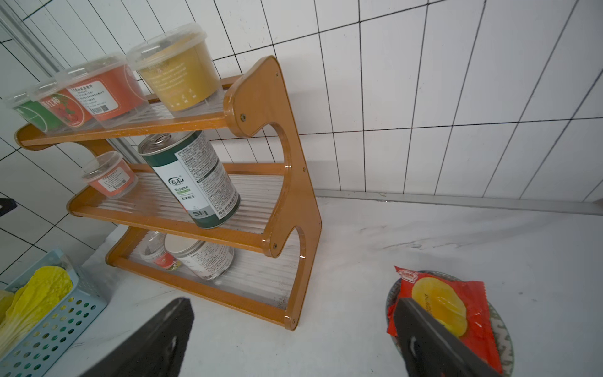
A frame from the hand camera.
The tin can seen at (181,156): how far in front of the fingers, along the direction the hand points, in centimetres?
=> 15.9
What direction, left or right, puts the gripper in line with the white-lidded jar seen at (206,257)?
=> left
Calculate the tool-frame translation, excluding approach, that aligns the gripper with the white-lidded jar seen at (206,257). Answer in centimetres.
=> left 15.6, down 17.9
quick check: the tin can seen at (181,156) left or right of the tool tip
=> left
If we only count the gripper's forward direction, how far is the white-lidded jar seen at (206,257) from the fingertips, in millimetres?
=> 218
